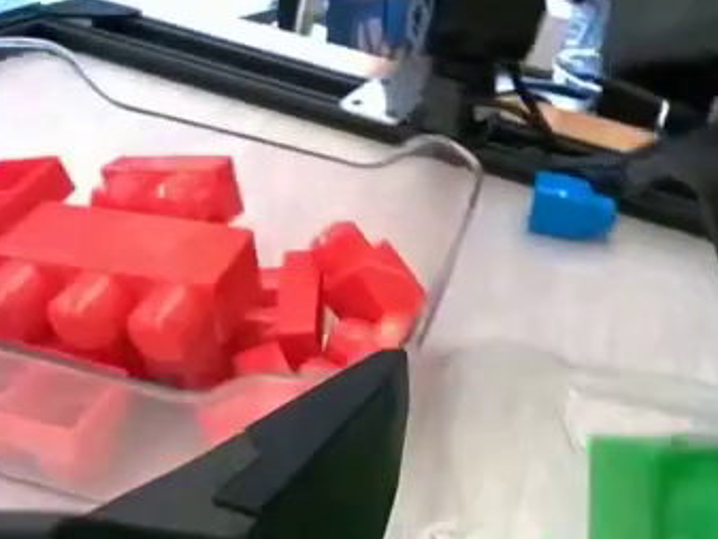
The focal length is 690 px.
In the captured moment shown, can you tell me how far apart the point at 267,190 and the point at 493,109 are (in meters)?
0.191

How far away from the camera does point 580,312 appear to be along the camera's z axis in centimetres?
40.4

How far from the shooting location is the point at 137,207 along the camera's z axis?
1.120ft

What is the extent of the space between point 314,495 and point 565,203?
0.411m

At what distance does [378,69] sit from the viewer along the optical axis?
2.171 ft

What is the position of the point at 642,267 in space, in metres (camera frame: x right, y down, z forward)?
(0.194, -0.001, 0.447)

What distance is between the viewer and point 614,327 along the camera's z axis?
395mm

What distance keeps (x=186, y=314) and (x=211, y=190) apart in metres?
0.091

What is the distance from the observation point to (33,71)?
1.961 ft

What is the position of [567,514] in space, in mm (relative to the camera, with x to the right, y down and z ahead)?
(91, 108, 292)

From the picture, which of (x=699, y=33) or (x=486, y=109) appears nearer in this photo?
(x=699, y=33)

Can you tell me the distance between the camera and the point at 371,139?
0.556 metres

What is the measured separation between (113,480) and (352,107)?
1.186 ft

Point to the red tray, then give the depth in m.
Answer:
[422,162], 0.539 m

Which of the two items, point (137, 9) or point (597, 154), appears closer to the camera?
point (597, 154)

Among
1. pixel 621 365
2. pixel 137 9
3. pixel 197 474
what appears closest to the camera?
pixel 197 474

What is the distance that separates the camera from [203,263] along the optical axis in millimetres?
287

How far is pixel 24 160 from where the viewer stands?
1.116ft
